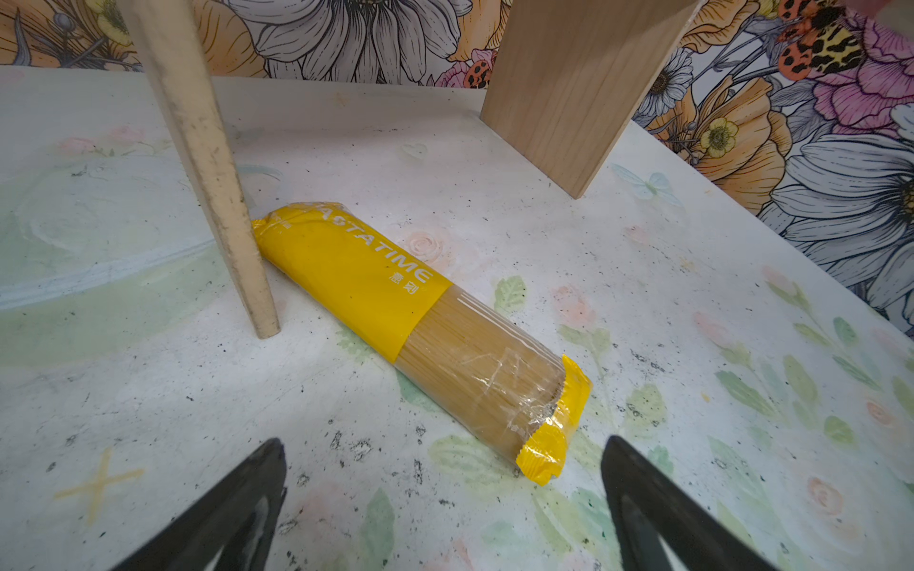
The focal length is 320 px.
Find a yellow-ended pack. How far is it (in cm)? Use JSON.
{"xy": [515, 393], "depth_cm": 20.3}
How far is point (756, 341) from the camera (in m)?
0.335
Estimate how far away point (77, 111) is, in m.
0.313
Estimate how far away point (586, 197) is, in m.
0.433
